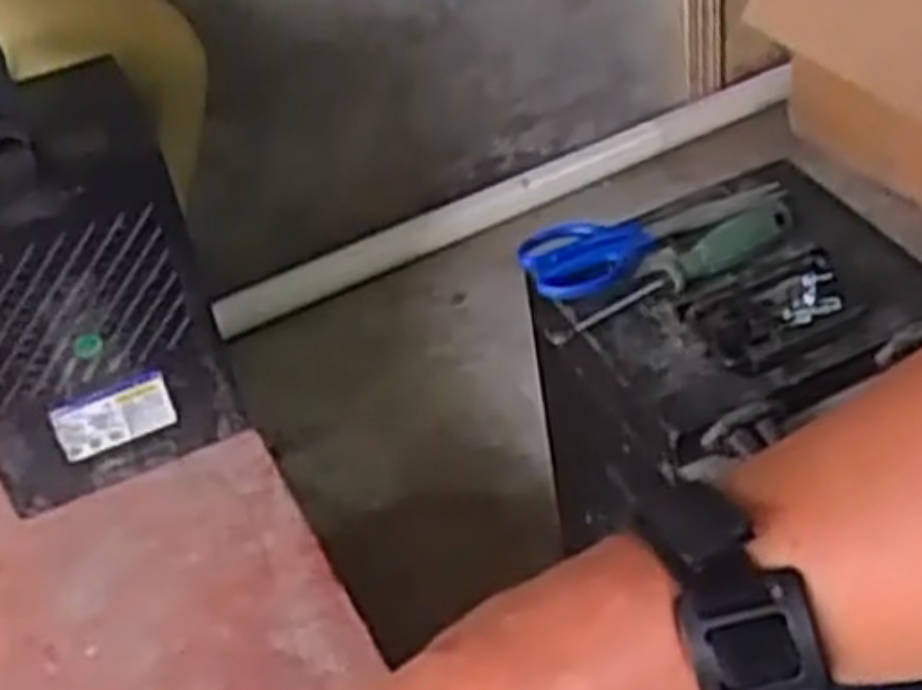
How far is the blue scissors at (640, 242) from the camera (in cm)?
78.1
